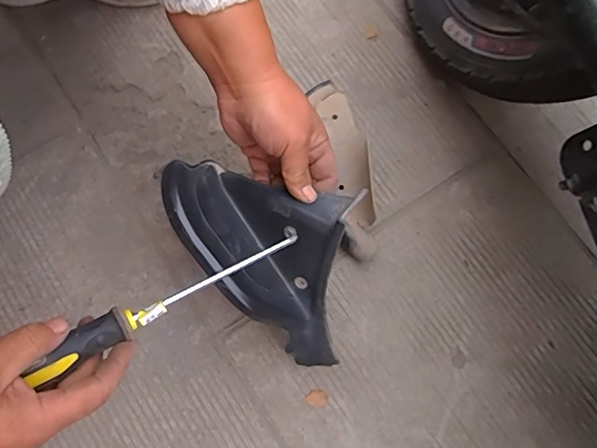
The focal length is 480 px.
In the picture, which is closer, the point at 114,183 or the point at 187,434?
the point at 187,434

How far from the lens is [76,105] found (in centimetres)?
55.8

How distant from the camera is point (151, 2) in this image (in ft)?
1.96

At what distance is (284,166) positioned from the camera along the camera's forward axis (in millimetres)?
405

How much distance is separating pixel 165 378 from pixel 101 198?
21.6 centimetres

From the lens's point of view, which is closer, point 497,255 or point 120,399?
point 120,399

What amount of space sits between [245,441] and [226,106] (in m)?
0.33

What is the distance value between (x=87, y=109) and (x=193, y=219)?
0.28 m

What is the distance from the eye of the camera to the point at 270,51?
376mm

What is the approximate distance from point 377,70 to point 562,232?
0.29 metres

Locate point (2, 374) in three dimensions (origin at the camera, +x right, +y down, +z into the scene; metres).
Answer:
(-0.176, 0.089, 0.262)

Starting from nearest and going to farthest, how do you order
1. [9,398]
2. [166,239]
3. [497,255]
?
[9,398] < [166,239] < [497,255]

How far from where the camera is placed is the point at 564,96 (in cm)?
49.5

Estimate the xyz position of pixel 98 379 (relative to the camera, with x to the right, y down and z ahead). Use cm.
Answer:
(-13.2, 10.3, 29.9)

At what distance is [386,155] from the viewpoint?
593mm

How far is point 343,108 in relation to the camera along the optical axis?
0.57 metres

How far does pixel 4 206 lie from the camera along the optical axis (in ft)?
1.67

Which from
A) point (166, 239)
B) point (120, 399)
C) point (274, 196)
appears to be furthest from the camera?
point (166, 239)

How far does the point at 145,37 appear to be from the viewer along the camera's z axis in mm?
592

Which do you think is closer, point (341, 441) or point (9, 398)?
point (9, 398)

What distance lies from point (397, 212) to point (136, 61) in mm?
369

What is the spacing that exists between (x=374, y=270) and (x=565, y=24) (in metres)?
0.28

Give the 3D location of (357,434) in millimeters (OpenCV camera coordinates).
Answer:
(60, 219, 502)
